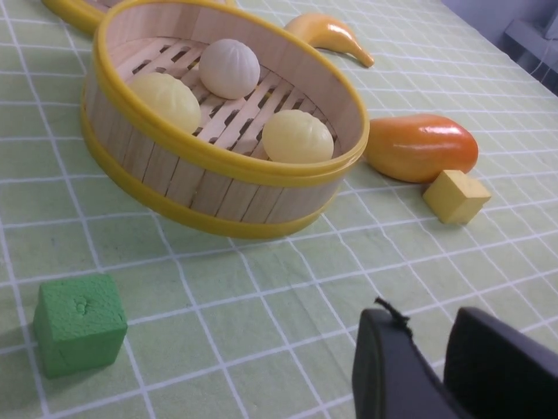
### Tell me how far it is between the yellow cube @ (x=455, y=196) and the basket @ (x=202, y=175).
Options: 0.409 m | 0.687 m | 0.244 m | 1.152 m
0.244 m

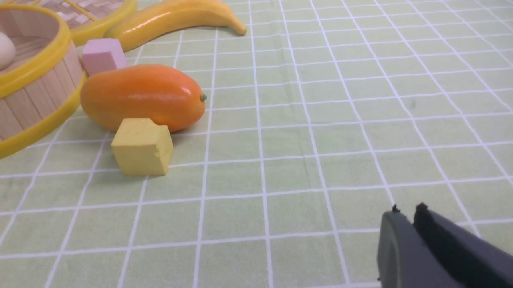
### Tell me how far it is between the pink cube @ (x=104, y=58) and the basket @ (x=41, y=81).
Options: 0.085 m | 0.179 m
0.085 m

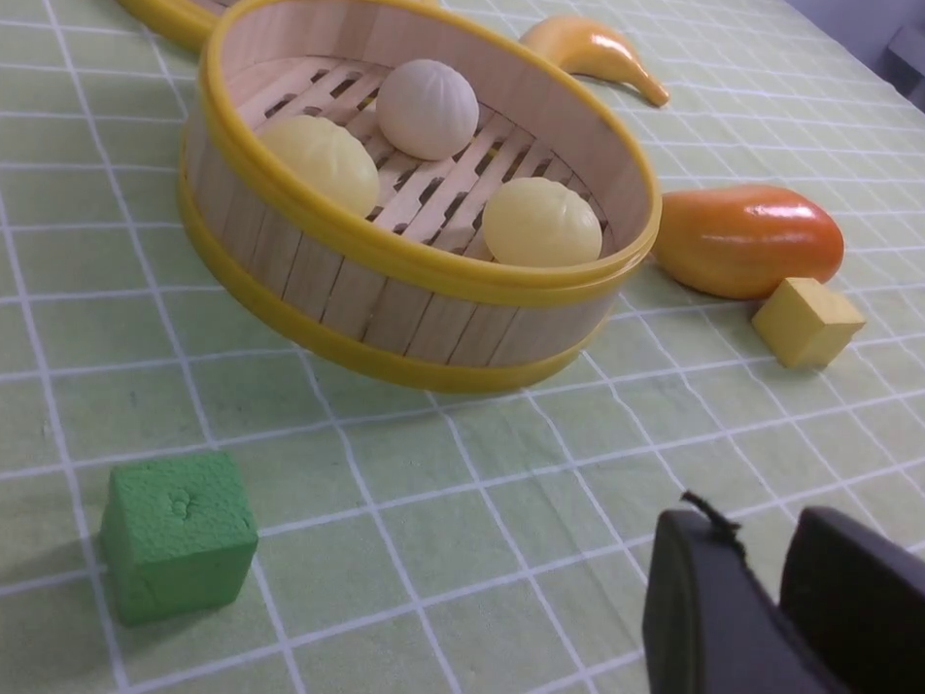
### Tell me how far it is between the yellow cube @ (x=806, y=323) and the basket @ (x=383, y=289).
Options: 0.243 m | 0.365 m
0.243 m

